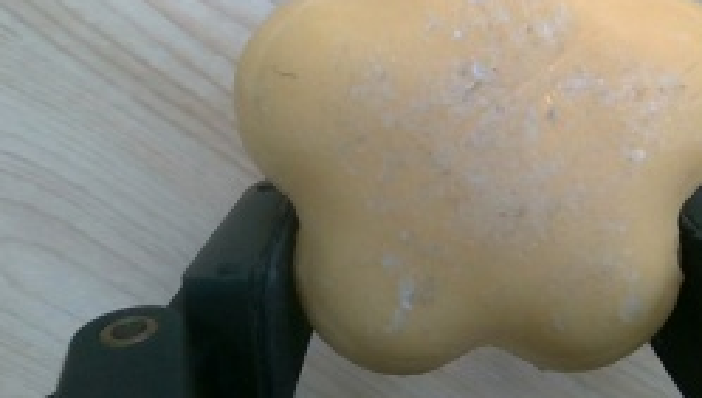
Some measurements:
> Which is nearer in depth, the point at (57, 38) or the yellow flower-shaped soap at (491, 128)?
yellow flower-shaped soap at (491, 128)
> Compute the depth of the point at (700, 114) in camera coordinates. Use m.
0.07
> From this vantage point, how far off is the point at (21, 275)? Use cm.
15
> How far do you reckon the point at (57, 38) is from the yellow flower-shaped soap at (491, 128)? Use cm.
11
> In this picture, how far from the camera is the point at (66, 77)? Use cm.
15
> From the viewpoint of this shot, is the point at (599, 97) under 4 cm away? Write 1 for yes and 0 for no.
0
